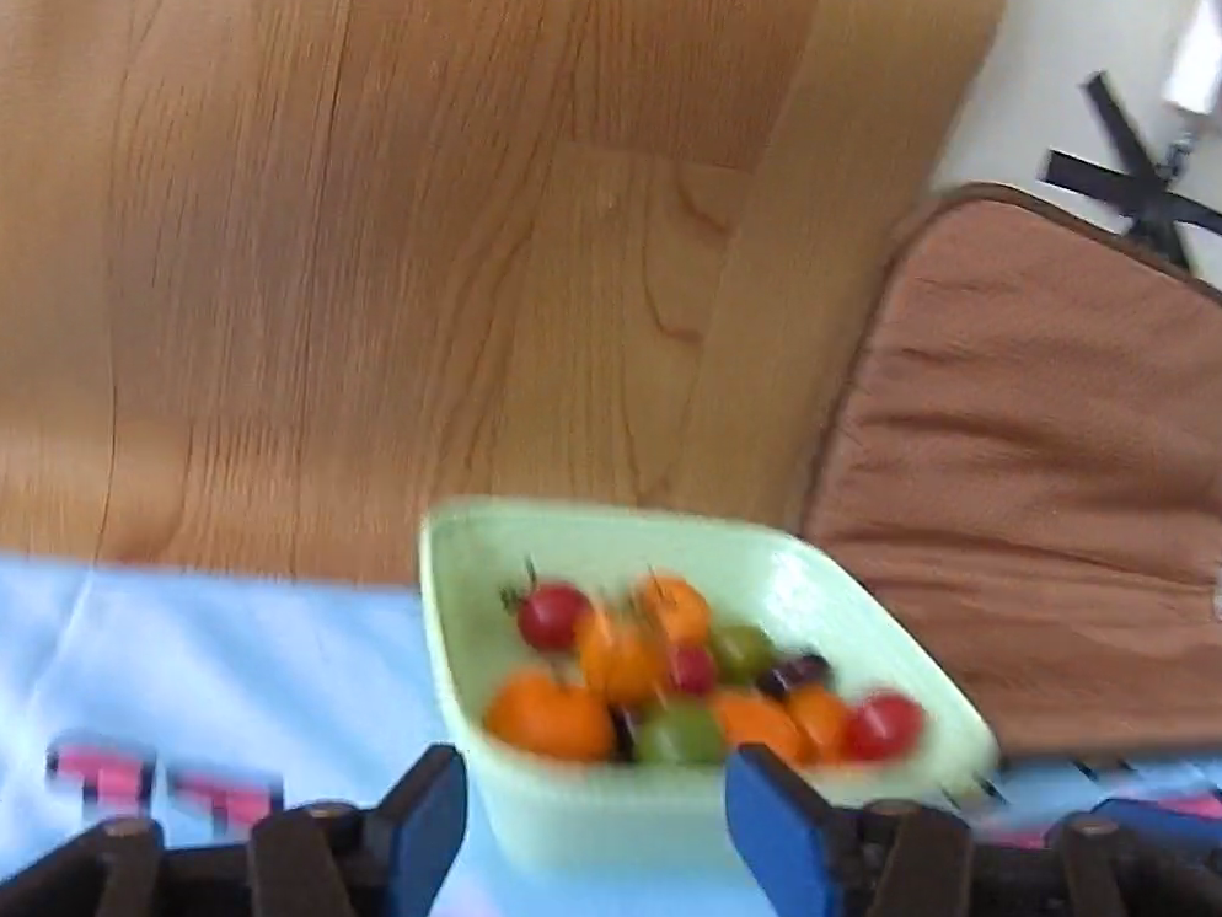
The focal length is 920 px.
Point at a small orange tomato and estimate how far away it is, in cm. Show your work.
Pixel: (542, 714)
Opposite edges: (497, 693), (613, 749)
Size in pixels = √((613 - 497)² + (749 - 693)²) = 129 px
Actual size ≈ 4.0 cm
Distance from the camera = focal length · actual size / size in pixels = 920 · 4.0 / 129 = 28.5 cm
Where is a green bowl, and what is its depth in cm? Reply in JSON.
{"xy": [557, 814], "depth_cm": 23.3}
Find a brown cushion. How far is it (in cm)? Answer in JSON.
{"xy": [1055, 421], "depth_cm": 46.4}
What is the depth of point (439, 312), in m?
0.385
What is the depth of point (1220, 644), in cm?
51.0
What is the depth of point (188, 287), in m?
0.347
